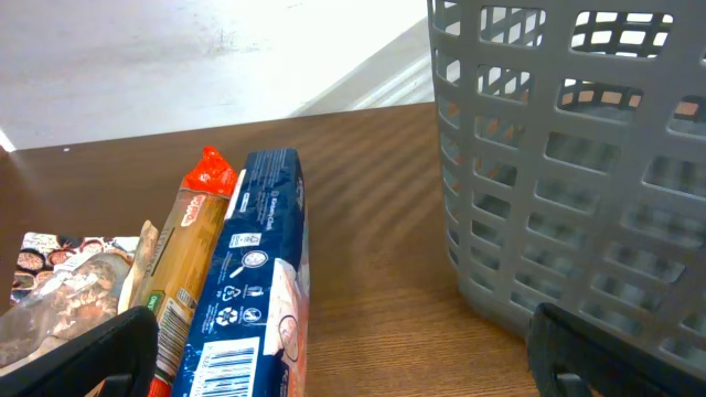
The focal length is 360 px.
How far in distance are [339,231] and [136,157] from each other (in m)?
0.385

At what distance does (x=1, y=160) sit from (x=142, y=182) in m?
0.317

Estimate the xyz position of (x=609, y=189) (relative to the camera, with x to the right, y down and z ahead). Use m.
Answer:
(0.103, -0.004, 0.144)

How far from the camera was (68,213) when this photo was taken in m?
0.444

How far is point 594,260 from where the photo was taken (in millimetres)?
170

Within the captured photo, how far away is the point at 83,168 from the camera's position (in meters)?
0.538

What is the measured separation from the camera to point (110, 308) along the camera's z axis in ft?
0.947

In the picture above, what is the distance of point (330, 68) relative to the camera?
56.6cm

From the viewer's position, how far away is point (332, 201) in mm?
409

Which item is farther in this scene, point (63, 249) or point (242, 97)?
point (242, 97)

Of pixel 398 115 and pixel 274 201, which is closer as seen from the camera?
pixel 274 201

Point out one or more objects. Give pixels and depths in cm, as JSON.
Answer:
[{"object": "orange pasta packet", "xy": [189, 254], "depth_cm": 27.4}, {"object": "brown snack packet", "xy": [66, 277], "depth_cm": 30.4}, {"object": "blue packet", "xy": [248, 298], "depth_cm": 21.8}]

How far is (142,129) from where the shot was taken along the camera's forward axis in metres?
0.609

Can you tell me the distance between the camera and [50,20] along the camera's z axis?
1.651ft

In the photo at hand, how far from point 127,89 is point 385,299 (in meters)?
0.541

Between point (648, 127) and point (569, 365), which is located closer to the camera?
point (569, 365)

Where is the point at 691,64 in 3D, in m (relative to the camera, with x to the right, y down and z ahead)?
(0.098, -0.040, 0.104)

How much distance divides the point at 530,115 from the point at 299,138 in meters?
0.432
